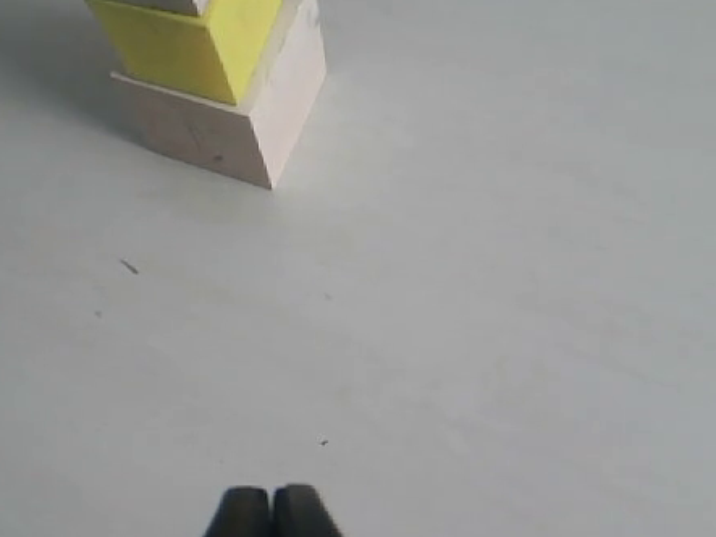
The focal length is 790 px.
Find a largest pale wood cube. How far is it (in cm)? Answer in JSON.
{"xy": [243, 141], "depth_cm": 40.7}
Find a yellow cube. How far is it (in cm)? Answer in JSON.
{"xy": [204, 55], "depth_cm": 35.0}
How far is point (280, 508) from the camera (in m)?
0.11
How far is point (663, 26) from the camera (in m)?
0.44
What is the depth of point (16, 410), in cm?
44.1
